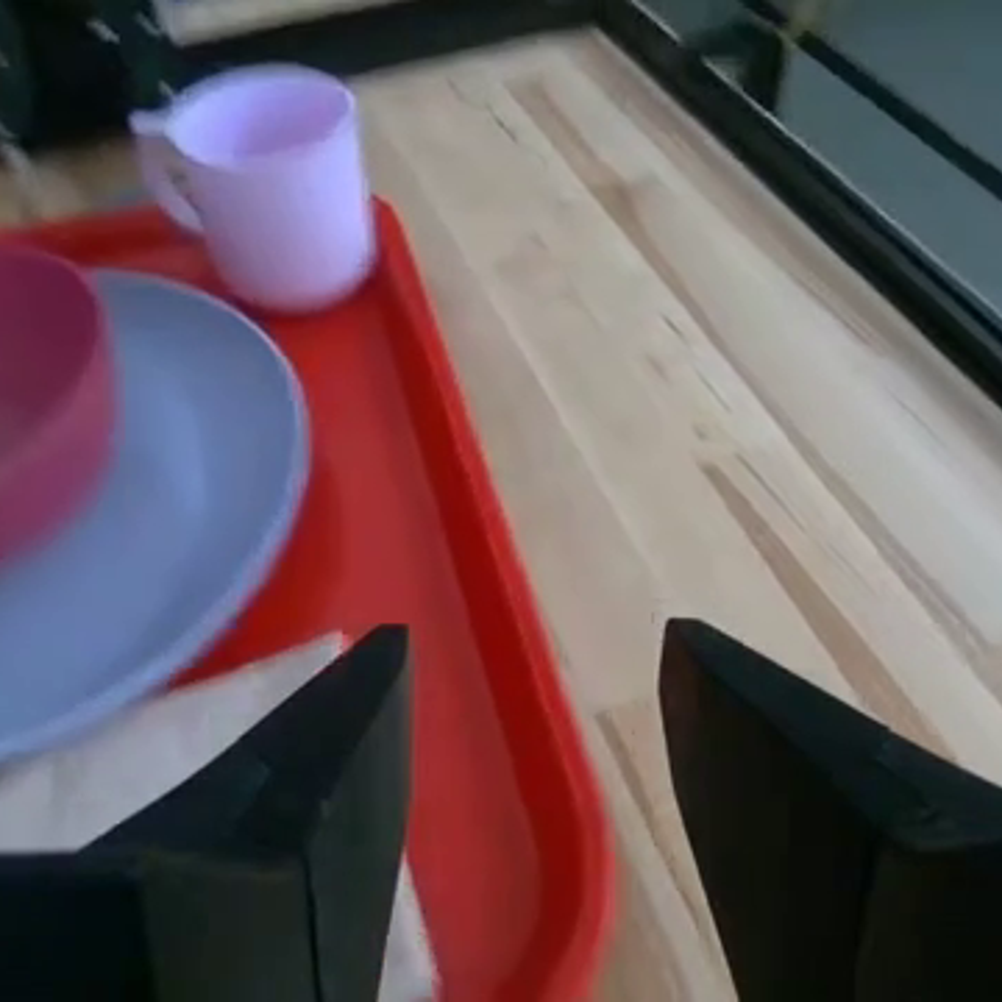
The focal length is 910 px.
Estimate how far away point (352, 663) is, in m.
0.09
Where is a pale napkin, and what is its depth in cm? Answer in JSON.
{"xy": [37, 805], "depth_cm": 29.9}
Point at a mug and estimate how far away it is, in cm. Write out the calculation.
Position in the image: (254, 129)
Edge pixels: (234, 73), (288, 309)
Apparent size = √((288 − 234)² + (309 − 73)²) = 242 px
Real size ≈ 11.8 cm
Depth = focal length × real size ÷ apparent size = 910 × 11.8 ÷ 242 = 44.4 cm
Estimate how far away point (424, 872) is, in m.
0.29
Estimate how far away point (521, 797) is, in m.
0.30
